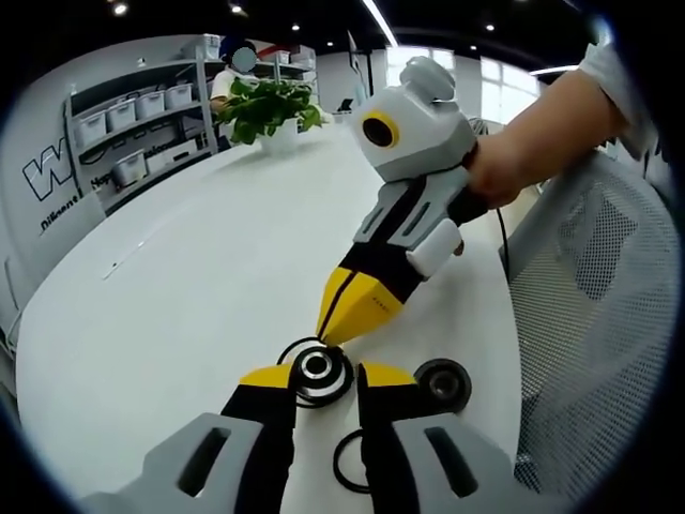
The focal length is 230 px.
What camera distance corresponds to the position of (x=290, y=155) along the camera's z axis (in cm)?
68.0

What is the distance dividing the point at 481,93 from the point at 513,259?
5.34m

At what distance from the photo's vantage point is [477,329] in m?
0.16

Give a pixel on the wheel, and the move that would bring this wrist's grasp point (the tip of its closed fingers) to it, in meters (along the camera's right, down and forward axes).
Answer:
[316, 367], offset (-0.018, 0.007, 0.014)

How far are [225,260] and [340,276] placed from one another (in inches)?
6.97

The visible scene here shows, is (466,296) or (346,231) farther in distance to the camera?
(346,231)

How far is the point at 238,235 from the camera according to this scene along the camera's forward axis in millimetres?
299

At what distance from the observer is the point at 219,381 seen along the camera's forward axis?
0.451ft

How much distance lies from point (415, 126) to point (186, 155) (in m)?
2.44

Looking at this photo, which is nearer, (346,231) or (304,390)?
(304,390)

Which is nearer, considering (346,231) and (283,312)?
(283,312)

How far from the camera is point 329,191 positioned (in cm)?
39.5

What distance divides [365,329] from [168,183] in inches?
38.24

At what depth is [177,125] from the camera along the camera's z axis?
1750 mm

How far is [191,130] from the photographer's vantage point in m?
1.85

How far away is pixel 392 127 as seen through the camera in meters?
0.12

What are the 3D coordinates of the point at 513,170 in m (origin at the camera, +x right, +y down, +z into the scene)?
(0.142, -0.074, 0.134)

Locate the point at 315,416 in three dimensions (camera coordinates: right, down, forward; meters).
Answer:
(-0.015, 0.099, 0.121)
